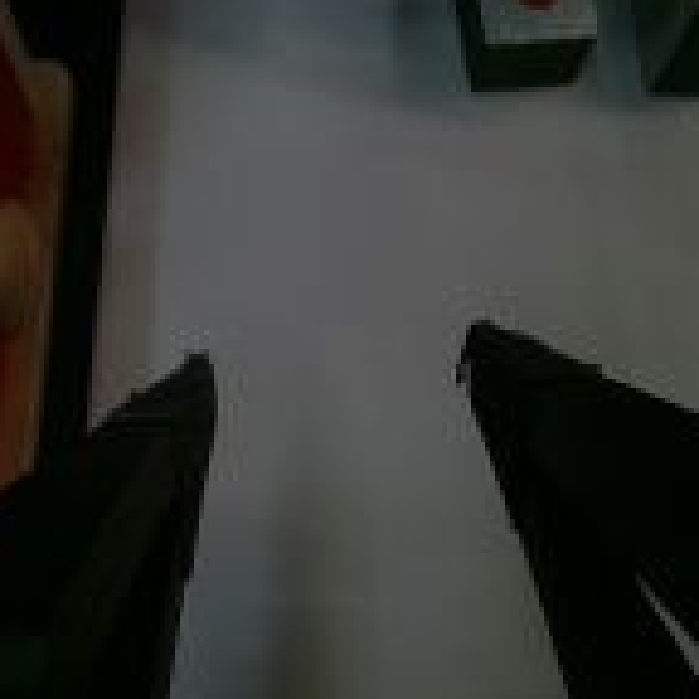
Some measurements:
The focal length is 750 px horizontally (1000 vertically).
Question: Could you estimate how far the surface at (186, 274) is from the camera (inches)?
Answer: I'd say 8.0 inches.

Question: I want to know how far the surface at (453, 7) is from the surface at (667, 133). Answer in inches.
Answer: I get 2.8 inches.

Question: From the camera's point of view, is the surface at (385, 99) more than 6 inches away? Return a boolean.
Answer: true

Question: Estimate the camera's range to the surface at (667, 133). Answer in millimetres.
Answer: Estimated at 224 millimetres.

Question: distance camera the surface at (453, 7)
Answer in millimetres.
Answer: 230 millimetres from the camera.

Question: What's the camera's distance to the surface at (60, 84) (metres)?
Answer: It's 0.211 metres away.

